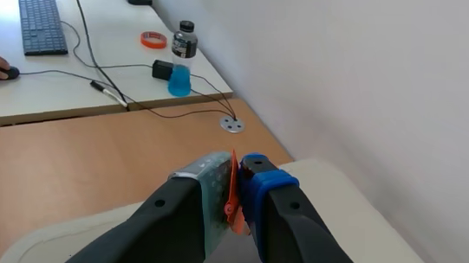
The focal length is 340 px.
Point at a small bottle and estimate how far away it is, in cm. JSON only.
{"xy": [185, 40], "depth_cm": 91.0}
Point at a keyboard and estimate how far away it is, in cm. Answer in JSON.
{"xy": [41, 21], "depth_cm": 108.2}
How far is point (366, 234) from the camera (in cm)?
55.4
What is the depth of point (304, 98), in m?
0.891
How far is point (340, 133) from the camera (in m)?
0.818
